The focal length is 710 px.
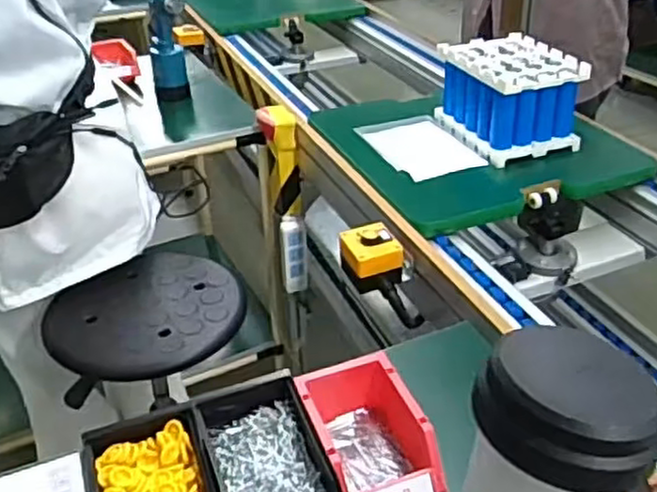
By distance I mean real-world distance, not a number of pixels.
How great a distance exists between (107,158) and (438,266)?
55.5 cm

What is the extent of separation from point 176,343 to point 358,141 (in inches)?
19.27

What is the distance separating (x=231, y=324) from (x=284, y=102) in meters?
0.54

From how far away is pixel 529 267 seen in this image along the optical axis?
1.16m

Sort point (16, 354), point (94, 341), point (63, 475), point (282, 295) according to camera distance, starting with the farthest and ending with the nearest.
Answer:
point (282, 295) > point (16, 354) > point (94, 341) > point (63, 475)

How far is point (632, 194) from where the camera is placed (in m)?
1.22

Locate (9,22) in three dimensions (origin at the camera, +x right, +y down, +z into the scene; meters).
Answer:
(-0.427, -0.302, 0.944)

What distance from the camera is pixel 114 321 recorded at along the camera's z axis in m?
1.15

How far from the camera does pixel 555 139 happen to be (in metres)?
1.24

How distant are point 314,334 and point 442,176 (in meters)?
0.63

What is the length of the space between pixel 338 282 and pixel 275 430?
2.653 ft

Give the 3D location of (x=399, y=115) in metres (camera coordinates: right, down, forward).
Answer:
(0.143, -0.260, 1.386)

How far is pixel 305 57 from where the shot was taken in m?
2.04

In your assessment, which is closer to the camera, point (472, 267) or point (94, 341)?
point (472, 267)

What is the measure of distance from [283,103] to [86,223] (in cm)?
52.1

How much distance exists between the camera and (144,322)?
114.6 cm

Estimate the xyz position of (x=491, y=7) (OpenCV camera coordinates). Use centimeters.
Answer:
(43.2, -63.2, 181.5)

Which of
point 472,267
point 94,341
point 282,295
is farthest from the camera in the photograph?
point 282,295

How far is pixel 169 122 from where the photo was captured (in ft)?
5.47

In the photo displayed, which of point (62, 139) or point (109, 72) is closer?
point (62, 139)

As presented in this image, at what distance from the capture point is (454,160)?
1225 millimetres

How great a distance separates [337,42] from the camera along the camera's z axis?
2.13 meters
